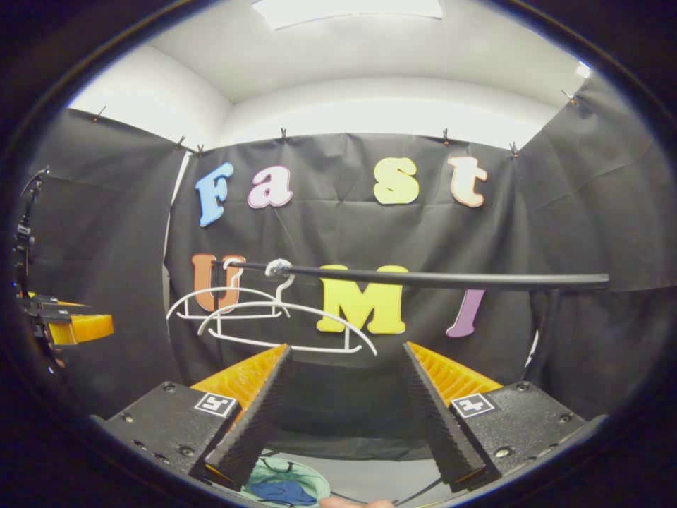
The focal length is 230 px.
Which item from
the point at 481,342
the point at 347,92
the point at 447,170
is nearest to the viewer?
the point at 481,342

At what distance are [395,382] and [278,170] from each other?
1157 mm

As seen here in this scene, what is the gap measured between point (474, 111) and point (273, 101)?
70.07 inches

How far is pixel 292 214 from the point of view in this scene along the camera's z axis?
919 mm

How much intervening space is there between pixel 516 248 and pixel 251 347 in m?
1.248

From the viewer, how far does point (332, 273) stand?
1.050 ft

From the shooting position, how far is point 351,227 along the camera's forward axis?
885 millimetres

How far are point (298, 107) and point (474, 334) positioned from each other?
2.129 meters

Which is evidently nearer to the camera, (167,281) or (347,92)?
(167,281)

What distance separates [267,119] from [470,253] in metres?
1.864

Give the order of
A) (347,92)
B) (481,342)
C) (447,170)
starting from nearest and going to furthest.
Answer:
(481,342) → (447,170) → (347,92)

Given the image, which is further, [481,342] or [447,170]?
[447,170]

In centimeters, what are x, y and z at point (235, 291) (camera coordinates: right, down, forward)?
(-41.1, 16.8, 82.6)

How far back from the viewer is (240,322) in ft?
2.851

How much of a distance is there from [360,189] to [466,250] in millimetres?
528

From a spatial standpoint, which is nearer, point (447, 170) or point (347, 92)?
point (447, 170)

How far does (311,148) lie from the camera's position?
3.130 feet

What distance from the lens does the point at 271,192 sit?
0.915 meters

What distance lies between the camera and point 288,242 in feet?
2.966

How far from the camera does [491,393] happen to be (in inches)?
2.23

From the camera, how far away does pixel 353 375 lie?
31.52 inches

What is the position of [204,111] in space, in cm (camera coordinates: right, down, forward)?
(-122.7, -147.3, 136.5)

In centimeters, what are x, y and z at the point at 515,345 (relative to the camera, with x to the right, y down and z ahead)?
(78.1, 45.7, 69.4)
